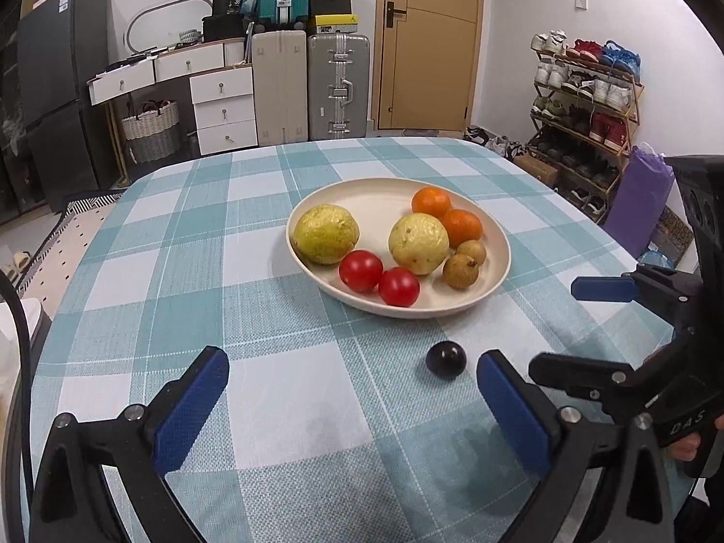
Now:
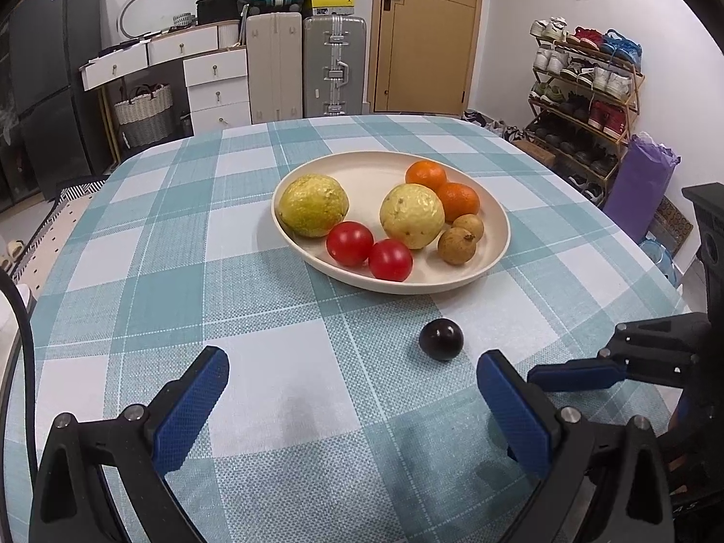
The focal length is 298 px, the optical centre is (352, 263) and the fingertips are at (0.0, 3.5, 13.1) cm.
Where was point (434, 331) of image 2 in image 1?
[440, 352]
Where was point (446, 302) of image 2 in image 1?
[451, 325]
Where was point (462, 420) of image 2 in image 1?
[465, 432]
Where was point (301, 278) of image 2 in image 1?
[315, 303]
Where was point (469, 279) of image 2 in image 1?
[472, 303]
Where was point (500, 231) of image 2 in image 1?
[501, 254]
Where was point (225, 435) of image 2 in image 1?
[247, 449]
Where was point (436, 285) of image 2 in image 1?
[442, 310]
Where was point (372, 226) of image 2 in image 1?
[381, 254]
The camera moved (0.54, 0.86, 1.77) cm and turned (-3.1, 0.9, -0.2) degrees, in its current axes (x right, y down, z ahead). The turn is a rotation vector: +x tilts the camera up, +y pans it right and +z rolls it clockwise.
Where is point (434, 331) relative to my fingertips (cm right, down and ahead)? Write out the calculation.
Match in image 1: (440, 352)
Lens distortion: small
Corrected for the turn = (440, 352) rotated by (3.1, -0.9, 0.2) degrees = (433, 335)
Disparity in y = 335 − 331 = 4 px, too small to triangulate
Estimated depth ≈ 18.6 cm
Right of the camera ≈ 5.4 cm
Down from the camera ≈ 4.4 cm
Offset = (right, down, depth) − fingertips = (5.4, 4.4, 18.6) − (0.0, 3.5, 13.1) = (5.4, 0.9, 5.5) cm
Is that point where the fingertips would close? no
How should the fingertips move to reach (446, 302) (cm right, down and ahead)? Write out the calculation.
Match in image 1: (451, 325)
Lens distortion: small
Corrected for the turn = (451, 325) rotated by (3.1, -0.9, 0.2) degrees = (445, 308)
Disparity in y = 308 − 302 = 6 px, too small to triangulate
Estimated depth ≈ 22.7 cm
Right of the camera ≈ 7.5 cm
Down from the camera ≈ 3.1 cm
Offset = (right, down, depth) − fingertips = (7.5, 3.1, 22.7) − (0.0, 3.5, 13.1) = (7.5, -0.4, 9.6) cm
Is that point where the fingertips would close? no
